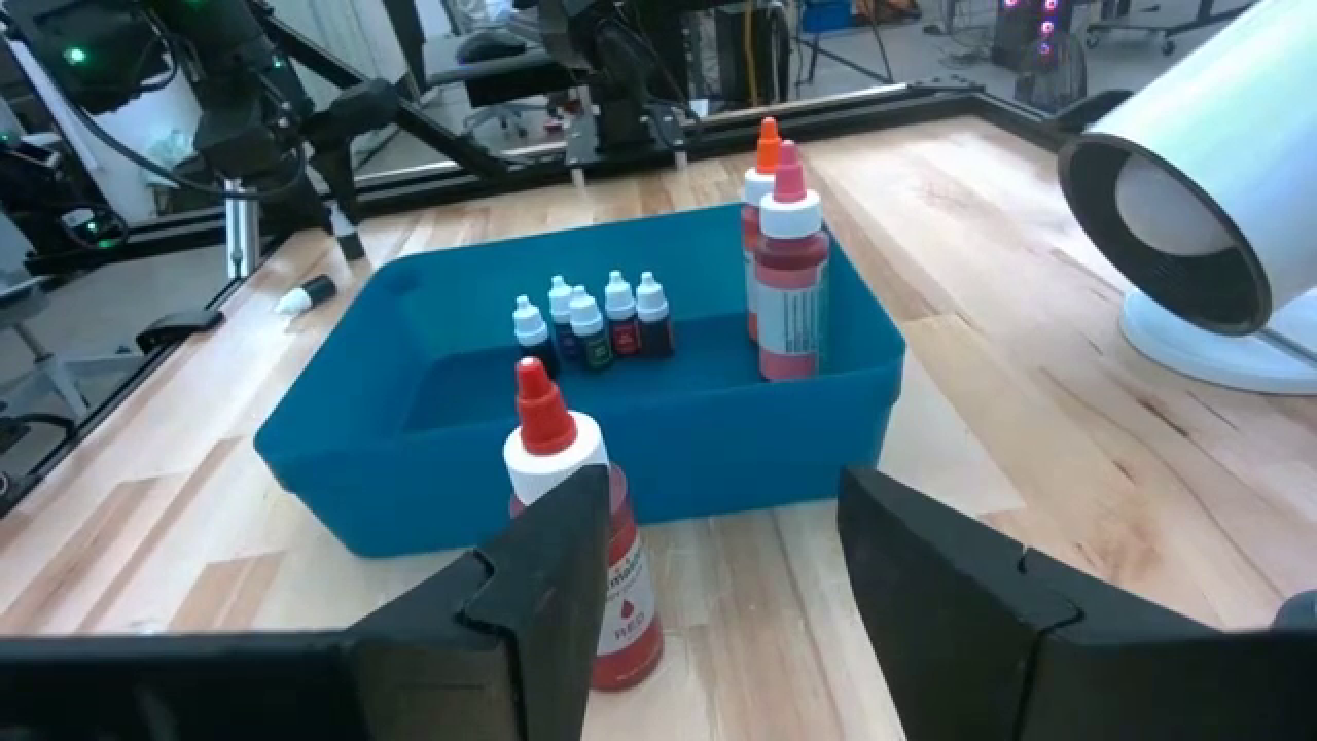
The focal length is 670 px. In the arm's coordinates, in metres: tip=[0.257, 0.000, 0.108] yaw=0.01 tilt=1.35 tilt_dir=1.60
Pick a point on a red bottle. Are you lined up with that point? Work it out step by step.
Red bottle: at (630, 600)
Spot straight below the gripper: below the image
Gap right in the image ~ -0.029 m
Gap up in the image ~ 0.053 m
Image right, in the arm's axes = (cos(yaw), sin(yaw)) = (cos(0.01), sin(0.01)) = (1.000, 0.010)
Image up, in the arm's axes = (-sin(yaw), cos(yaw)) = (-0.010, 1.000)
Move = gap right * image right + gap up * image up = -0.029 * (1.000, 0.010) + 0.053 * (-0.010, 1.000) = (-0.030, 0.053) m
New position = tip + move = (0.257, 0.000) + (-0.030, 0.053) = (0.227, 0.053) m
Length of the move = sqrt((-0.030)**2 + 0.053**2) = 0.061 m
Lined up (within 0.02 m)? 0.061 >= 0.02, so no
